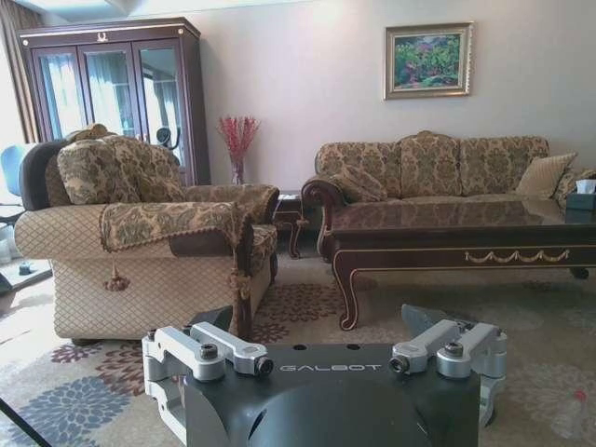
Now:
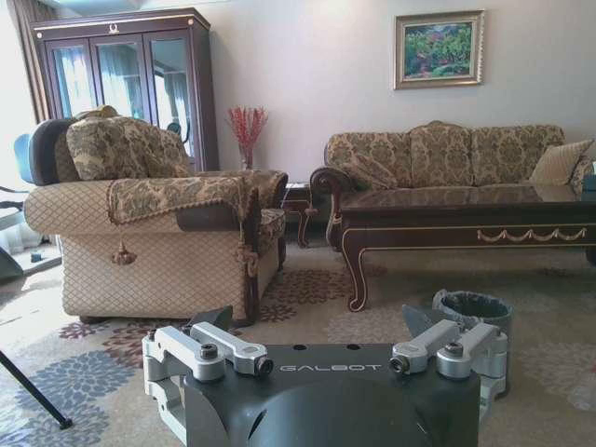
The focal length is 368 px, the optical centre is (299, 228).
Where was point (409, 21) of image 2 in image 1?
[399, 32]
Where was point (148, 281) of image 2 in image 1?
[141, 304]
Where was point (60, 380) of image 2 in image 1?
[54, 410]
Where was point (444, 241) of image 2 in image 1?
[433, 262]
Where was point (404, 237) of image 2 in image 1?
[394, 259]
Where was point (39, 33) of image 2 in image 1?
[25, 40]
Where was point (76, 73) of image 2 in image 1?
[64, 80]
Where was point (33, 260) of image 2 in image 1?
[21, 273]
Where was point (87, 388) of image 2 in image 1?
[81, 419]
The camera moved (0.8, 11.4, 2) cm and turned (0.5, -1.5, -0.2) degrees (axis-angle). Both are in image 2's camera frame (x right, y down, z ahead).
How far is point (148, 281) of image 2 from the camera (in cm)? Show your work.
In image 1: (141, 304)
Lens distortion: small
With the camera's turn undone = (141, 304) rotated by (-0.5, 1.5, 0.2) degrees = (152, 306)
Shift in y = 306 - 281 = 25 px
Pixels from centre = 306 - 228 = 78 px
Depth = (focal length · move down - pixels from centre · move ahead) / shift = (368 · 11.4 - 78 · 2) / 25 = (4195.2 - 156) / 25 = 4039.2 / 25 = 161.6 cm
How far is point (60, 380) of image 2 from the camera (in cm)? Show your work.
In image 1: (54, 410)
Lens distortion: small
With the camera's turn undone = (54, 410) rotated by (-0.5, 1.5, 0.2) degrees = (66, 410)
Shift in y = 410 - 380 = 30 px
Pixels from centre = 410 - 228 = 182 px
Depth = (focal length · move down - pixels from centre · move ahead) / shift = (368 · 11.4 - 182 · 2) / 30 = (4195.2 - 364) / 30 = 3831.2 / 30 = 127.7 cm
